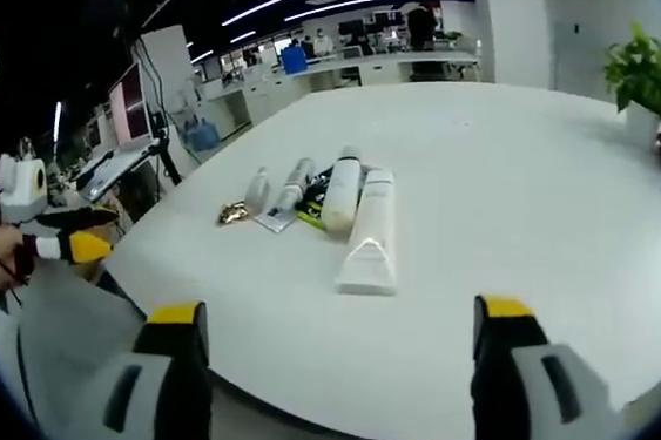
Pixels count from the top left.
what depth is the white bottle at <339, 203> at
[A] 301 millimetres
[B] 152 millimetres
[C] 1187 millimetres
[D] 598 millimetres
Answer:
A
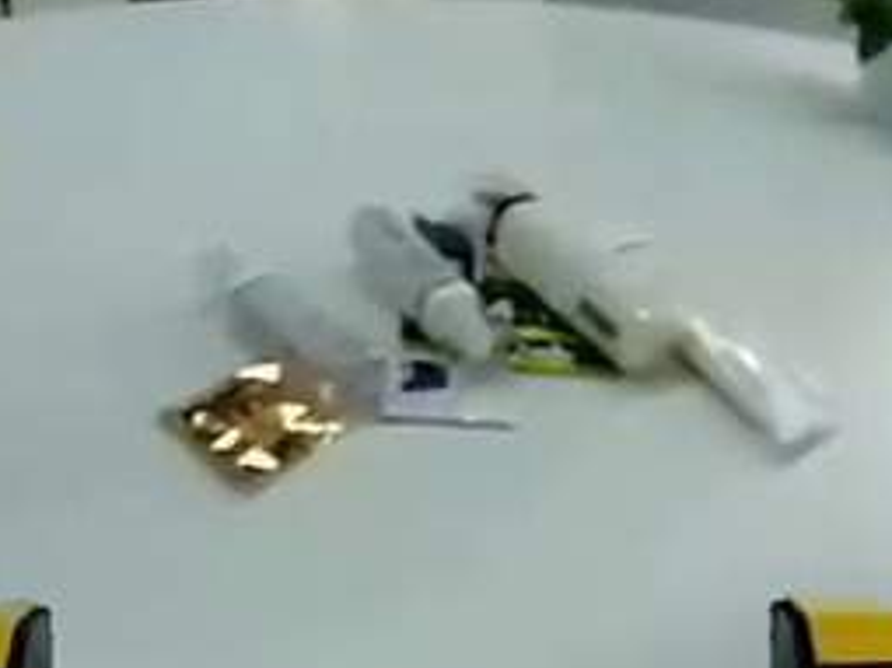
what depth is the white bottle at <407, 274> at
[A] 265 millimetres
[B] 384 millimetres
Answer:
B
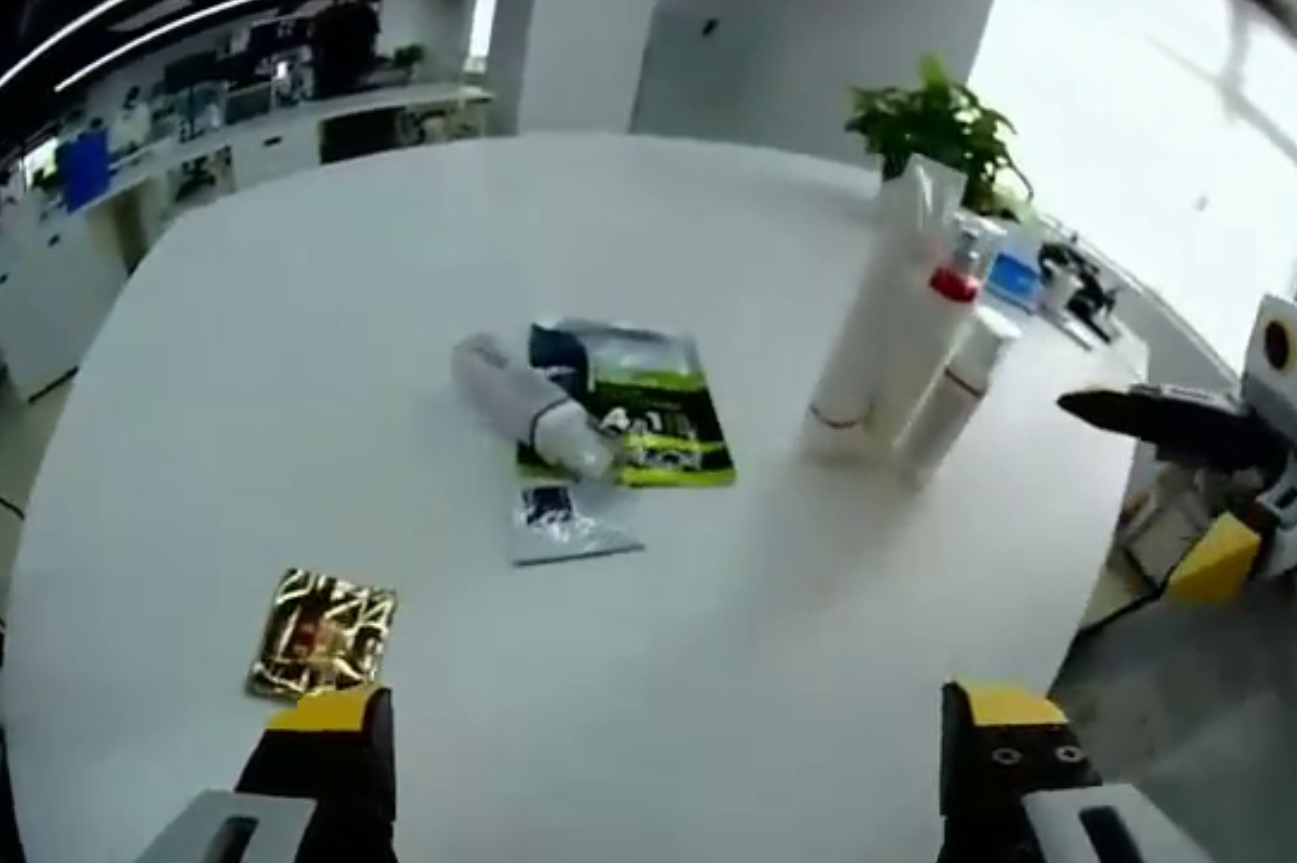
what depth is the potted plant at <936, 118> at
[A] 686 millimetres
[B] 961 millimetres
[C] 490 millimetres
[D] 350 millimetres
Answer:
A
